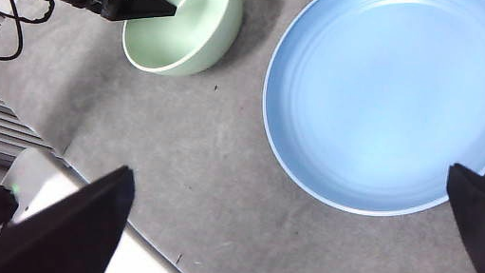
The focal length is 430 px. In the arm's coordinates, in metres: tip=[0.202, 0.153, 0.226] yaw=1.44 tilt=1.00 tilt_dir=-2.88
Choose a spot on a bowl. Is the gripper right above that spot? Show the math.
Bowl: at (182, 44)
Where the gripper would land: (450, 261)
Error right in the picture ~ -0.235 m
Error up in the picture ~ 0.224 m
Picture right, in the arm's axes = (cos(yaw), sin(yaw)) = (cos(1.44), sin(1.44)) = (0.130, 0.991)
Picture up, in the arm's axes = (-sin(yaw), cos(yaw)) = (-0.991, 0.130)
Move = error right * picture right + error up * picture up = -0.235 * (0.130, 0.991) + 0.224 * (-0.991, 0.130) = (-0.253, -0.204) m
New position = tip + move = (0.202, 0.153) + (-0.253, -0.204) = (-0.051, -0.051) m
Distance to move = sqrt((-0.253)**2 + (-0.204)**2) = 0.325 m
Lined up (within 0.02 m)? 0.325 >= 0.02, so no
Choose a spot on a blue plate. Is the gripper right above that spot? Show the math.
Blue plate: at (395, 84)
Where the gripper would land: (450, 261)
Error right in the picture ~ -0.017 m
Error up in the picture ~ 0.126 m
Picture right, in the arm's axes = (cos(yaw), sin(yaw)) = (cos(1.44), sin(1.44)) = (0.130, 0.991)
Picture up, in the arm's axes = (-sin(yaw), cos(yaw)) = (-0.991, 0.130)
Move = error right * picture right + error up * picture up = -0.017 * (0.130, 0.991) + 0.126 * (-0.991, 0.130) = (-0.127, 0.000) m
New position = tip + move = (0.202, 0.153) + (-0.127, 0.000) = (0.075, 0.153) m
Distance to move = sqrt((-0.127)**2 + 0.000**2) = 0.127 m
Lined up (within 0.02 m)? 0.127 >= 0.02, so no
